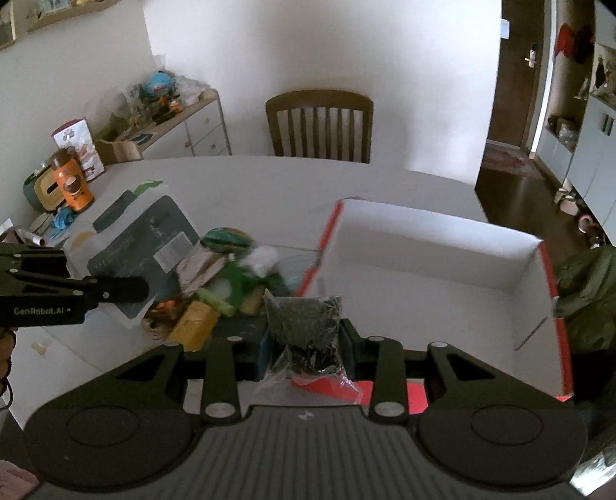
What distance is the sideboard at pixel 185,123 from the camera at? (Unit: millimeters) roughly 1033 mm
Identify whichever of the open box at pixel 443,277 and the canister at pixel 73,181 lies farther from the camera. the canister
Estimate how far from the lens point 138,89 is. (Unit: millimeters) roughly 1047 mm
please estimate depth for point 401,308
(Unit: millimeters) roughly 356 mm
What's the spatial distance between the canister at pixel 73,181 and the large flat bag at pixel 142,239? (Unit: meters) roughly 0.661 m
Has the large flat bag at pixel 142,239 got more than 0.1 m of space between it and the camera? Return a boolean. true
